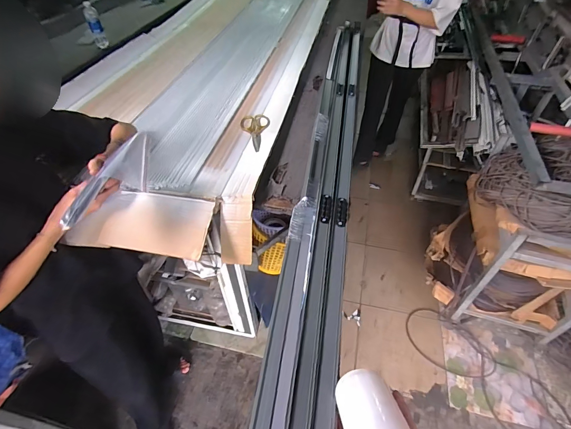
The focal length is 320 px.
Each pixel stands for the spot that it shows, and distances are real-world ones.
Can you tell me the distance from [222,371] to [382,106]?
1.836m

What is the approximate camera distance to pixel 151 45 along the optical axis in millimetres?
1479

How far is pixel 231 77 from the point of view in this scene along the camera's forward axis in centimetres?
126.0

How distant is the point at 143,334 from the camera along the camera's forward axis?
1111 millimetres

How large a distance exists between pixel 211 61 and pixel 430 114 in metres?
1.294

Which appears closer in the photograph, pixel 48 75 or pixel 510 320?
pixel 48 75

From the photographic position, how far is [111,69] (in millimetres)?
1290

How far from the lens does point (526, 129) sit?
4.242ft

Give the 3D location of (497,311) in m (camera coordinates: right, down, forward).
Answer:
(0.960, 0.441, 1.441)

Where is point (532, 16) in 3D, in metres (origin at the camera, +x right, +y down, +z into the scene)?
(1.402, -1.124, 1.804)

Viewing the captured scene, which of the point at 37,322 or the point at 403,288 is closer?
the point at 37,322

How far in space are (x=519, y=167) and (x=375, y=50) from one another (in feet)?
3.439

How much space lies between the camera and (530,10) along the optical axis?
5.941ft

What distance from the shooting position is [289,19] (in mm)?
1698

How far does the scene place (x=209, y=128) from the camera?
0.968 m

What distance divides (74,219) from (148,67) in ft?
3.282

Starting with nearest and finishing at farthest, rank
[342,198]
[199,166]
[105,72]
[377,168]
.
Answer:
[342,198]
[199,166]
[105,72]
[377,168]

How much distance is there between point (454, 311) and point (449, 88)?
4.310ft

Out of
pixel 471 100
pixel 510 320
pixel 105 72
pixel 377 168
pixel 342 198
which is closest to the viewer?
pixel 342 198

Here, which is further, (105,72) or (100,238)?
(105,72)

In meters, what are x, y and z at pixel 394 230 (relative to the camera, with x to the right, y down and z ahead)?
(0.719, 0.106, 2.099)

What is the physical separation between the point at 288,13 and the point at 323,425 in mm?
1944

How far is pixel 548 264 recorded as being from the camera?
1.172 meters
